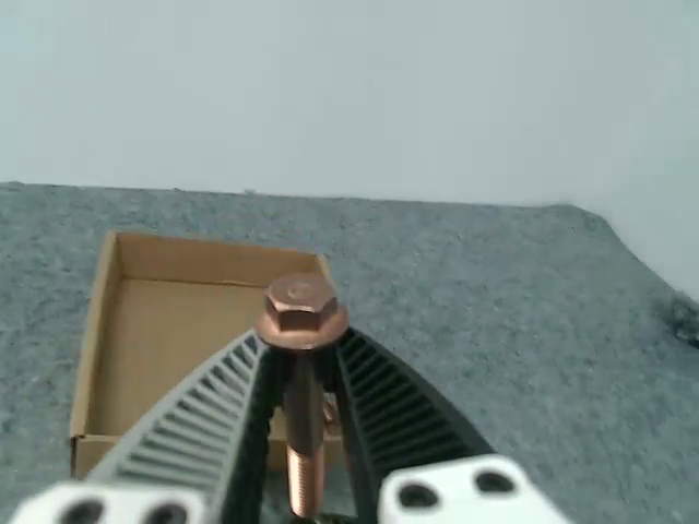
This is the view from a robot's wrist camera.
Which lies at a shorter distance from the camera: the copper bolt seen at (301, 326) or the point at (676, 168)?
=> The copper bolt seen at (301, 326) is nearer.
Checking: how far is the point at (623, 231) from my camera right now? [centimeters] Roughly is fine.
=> That's 69 centimeters.
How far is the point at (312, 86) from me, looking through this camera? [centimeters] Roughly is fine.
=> The camera is 45 centimeters from the point at (312, 86).
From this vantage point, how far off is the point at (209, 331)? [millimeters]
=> Approximately 334 millimeters.
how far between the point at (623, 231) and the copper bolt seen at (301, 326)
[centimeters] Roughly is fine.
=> The distance is about 70 centimeters.
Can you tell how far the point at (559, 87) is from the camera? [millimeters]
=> Around 575 millimeters.
